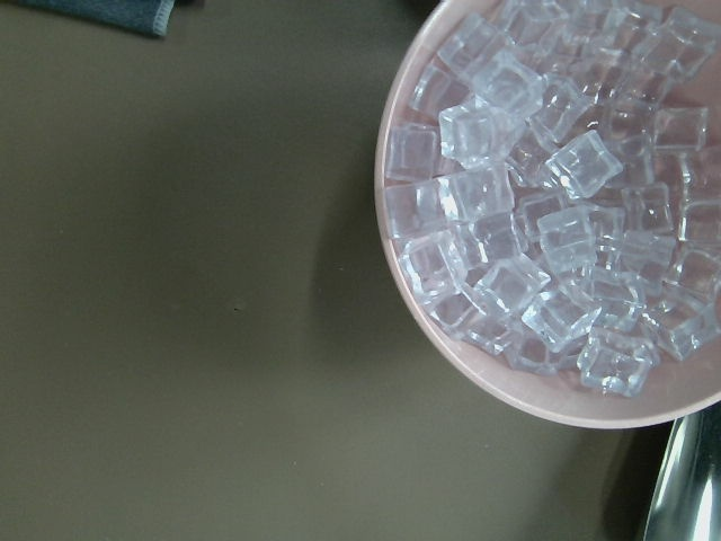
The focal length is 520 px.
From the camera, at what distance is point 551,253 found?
9.73 inches

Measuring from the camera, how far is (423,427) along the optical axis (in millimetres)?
311

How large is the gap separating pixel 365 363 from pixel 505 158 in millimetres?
138

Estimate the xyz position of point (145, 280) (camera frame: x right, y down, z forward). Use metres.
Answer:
(-0.120, 0.006, 0.290)

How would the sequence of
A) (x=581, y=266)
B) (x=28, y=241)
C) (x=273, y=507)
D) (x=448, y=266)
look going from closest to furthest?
(x=448, y=266) < (x=581, y=266) < (x=28, y=241) < (x=273, y=507)

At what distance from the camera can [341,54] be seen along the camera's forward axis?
29.0 cm

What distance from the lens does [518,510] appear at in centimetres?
32.0

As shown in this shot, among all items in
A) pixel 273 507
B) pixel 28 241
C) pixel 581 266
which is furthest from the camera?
pixel 273 507

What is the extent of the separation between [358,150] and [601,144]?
12.6 centimetres

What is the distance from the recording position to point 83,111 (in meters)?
0.28

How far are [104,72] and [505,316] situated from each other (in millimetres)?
244

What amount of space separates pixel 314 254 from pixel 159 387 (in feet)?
0.38

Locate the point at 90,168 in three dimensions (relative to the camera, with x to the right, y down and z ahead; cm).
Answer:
(-14.7, -5.5, 28.3)

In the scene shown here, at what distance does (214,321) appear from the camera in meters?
0.29

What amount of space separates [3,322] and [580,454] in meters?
0.34

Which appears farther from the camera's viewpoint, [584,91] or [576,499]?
[576,499]

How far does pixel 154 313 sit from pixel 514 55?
0.746 ft

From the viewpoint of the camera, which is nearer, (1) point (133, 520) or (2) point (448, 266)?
(2) point (448, 266)

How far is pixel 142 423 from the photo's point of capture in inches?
11.63

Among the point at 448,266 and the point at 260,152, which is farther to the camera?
the point at 260,152

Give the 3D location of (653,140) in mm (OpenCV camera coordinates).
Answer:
(149, -66, 265)

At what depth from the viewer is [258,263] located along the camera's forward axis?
29.4 centimetres

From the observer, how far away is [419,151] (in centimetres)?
21.9
